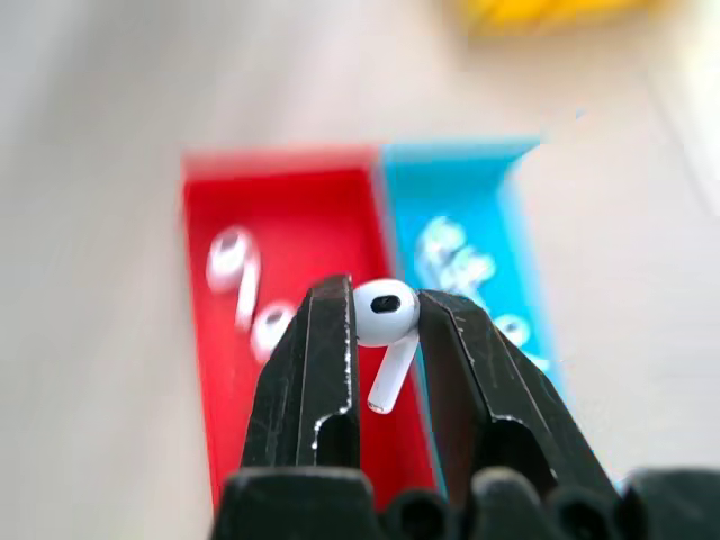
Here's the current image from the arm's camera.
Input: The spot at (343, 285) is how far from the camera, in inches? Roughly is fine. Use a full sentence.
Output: The distance between the lens and the spot at (343, 285) is 4 inches.
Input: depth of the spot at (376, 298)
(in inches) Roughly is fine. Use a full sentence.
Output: Looking through the camera, the spot at (376, 298) is about 4 inches away.
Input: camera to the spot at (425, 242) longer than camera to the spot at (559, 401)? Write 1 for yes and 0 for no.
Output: 1
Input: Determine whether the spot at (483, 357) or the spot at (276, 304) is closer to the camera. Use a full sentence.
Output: Comparing how far the spot at (483, 357) and the spot at (276, 304) are from the camera, the nearer is the spot at (483, 357).
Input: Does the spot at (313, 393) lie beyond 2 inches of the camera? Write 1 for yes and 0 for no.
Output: 1
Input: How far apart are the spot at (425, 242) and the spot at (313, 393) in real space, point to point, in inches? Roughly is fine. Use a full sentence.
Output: The segment joining the spot at (425, 242) and the spot at (313, 393) has a length of 5 inches.
